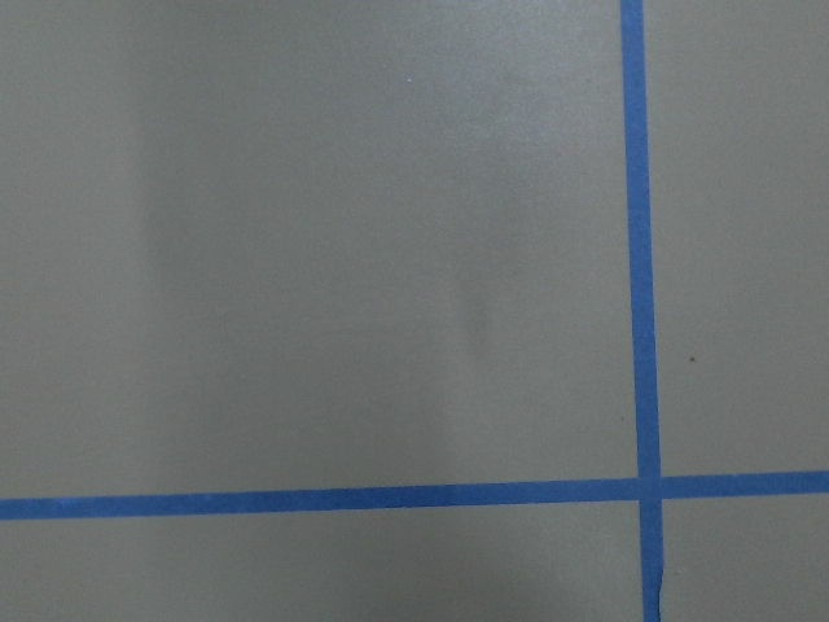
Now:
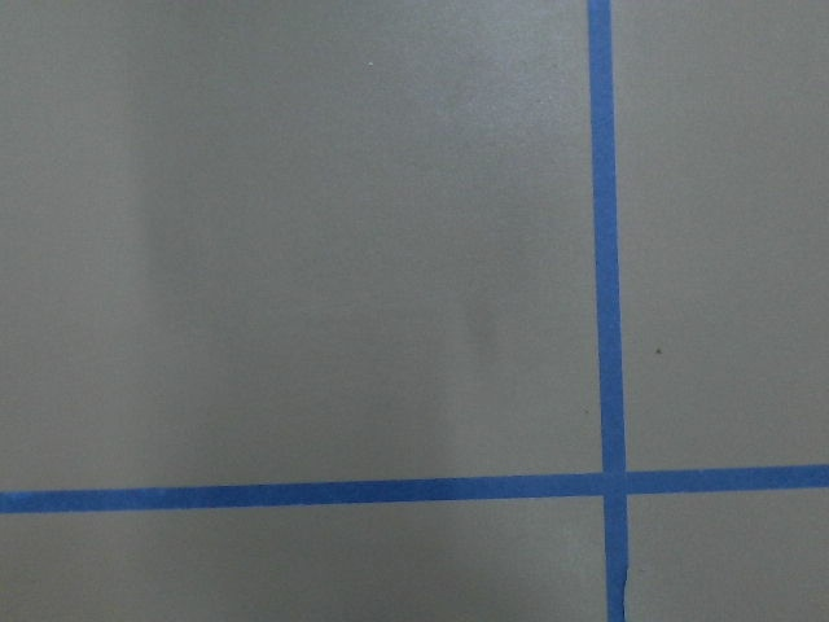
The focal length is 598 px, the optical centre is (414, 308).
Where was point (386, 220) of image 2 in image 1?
[425, 232]
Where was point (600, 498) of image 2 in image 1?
[636, 502]
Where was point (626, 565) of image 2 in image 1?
[661, 569]
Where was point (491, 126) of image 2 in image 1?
[527, 140]
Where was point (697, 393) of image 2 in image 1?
[731, 400]
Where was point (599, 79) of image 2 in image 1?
[632, 94]
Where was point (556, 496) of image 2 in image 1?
[592, 501]
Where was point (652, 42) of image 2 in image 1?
[684, 57]
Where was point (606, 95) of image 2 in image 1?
[640, 109]
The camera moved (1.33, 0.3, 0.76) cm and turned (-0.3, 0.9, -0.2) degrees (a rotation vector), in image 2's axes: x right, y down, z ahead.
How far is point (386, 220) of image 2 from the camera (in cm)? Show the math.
Match in image 1: (425, 232)
Lens distortion: small
With the camera's turn undone = (425, 232) rotated by (0.3, -0.9, 0.2) degrees = (416, 229)
Disparity in x = 416 - 386 = 30 px
Pixels from centre = 416 - 414 = 2 px
Depth = (focal length * move right - pixels from centre * move ahead) / disparity = (598 * 1.33 - 2 * 0.76) / 30 = (795.34 - 1.52) / 30 = 793.82 / 30 = 26.5 cm
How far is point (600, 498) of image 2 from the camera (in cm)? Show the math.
Match in image 1: (636, 502)
Lens distortion: small
With the camera's turn undone = (636, 502) rotated by (0.3, -0.9, 0.2) degrees = (624, 498)
Disparity in x = 624 - 600 = 24 px
Pixels from centre = 624 - 414 = 210 px
Depth = (focal length * move right - pixels from centre * move ahead) / disparity = (598 * 1.33 - 210 * 0.76) / 24 = (795.34 - 159.6) / 24 = 635.74 / 24 = 26.5 cm
